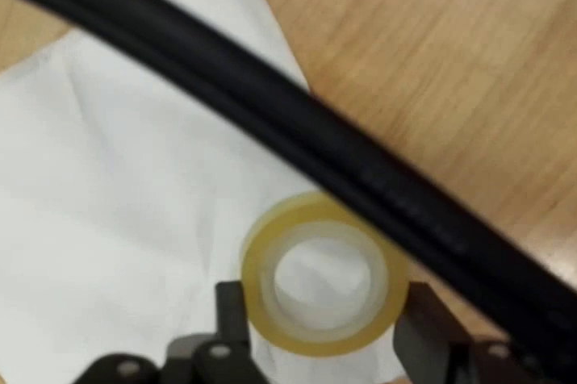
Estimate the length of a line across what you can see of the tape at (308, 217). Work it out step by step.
True size ≈ 4.9 cm
Opposite edges: (249, 233), (384, 331)
Size in pixels = √((384 - 249)² + (331 - 233)²) = 167 px
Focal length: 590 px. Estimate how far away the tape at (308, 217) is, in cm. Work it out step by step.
Depth = focal length · true size / size in pixels = 590 · 4.9 / 167 = 17.3 cm
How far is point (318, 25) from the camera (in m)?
0.193
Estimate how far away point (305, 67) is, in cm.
19.8
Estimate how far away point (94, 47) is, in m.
0.207
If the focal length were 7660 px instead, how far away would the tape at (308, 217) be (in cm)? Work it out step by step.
Depth = focal length · true size / size in pixels = 7660 · 4.9 / 167 = 224.8 cm
